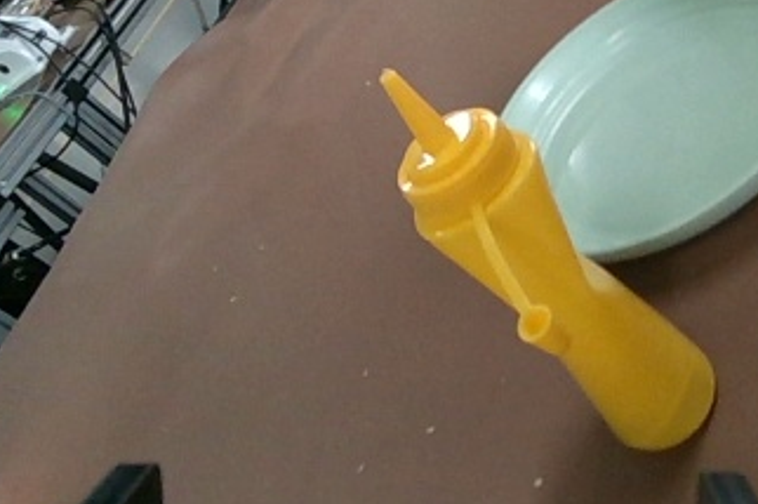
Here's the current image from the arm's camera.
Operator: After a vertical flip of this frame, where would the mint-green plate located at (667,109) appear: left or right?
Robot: right
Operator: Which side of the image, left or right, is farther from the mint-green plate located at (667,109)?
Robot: left
